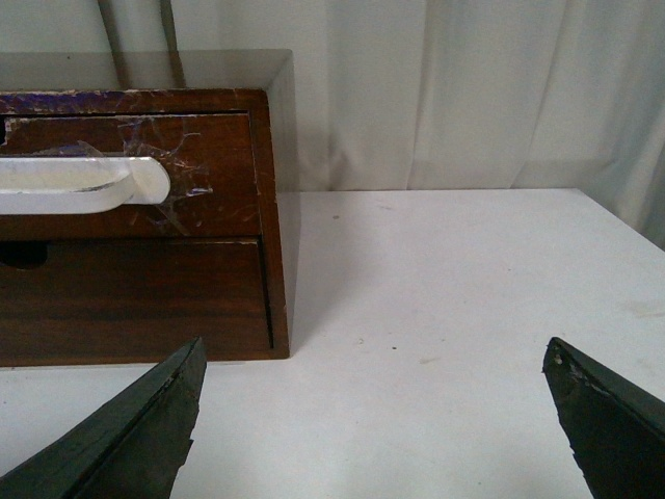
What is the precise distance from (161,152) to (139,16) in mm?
365

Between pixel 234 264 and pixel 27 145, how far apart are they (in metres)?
0.143

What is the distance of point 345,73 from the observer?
1.805ft

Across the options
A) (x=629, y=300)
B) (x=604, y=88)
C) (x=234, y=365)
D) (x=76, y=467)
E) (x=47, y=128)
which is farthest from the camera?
(x=604, y=88)

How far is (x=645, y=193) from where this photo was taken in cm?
63.0

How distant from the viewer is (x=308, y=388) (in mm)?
329

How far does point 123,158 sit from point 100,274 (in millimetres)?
94

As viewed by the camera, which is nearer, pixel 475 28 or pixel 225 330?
pixel 225 330

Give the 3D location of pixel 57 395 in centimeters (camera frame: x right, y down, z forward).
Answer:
(-21.6, 11.1, 32.1)

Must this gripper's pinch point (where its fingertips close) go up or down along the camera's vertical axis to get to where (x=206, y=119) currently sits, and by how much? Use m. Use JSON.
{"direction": "up", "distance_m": 0.102}

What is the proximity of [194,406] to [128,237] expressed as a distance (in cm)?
21.8

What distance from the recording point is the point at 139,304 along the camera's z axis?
1.012 ft

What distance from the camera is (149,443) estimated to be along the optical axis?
0.249 ft

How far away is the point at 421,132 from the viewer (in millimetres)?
602

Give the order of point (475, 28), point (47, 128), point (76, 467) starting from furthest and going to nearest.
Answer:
point (475, 28) > point (47, 128) > point (76, 467)

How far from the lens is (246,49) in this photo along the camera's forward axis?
1.732ft

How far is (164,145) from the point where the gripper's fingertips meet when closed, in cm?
20.4

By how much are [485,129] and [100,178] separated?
52.0cm

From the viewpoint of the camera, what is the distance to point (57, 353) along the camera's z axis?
0.337m

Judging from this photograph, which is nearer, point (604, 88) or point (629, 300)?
point (629, 300)

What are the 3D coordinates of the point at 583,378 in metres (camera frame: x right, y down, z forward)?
(0.052, 0.026, 0.086)

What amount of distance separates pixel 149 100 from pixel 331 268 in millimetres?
287

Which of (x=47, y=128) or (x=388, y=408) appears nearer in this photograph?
(x=47, y=128)

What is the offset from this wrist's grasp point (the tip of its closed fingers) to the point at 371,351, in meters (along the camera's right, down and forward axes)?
(0.026, 0.063, 0.263)

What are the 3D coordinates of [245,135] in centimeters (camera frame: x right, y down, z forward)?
(-5.2, -7.1, 24.7)

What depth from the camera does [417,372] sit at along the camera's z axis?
0.343 m

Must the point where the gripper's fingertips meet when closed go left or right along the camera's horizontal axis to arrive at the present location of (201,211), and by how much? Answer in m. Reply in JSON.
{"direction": "left", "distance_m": 0.095}
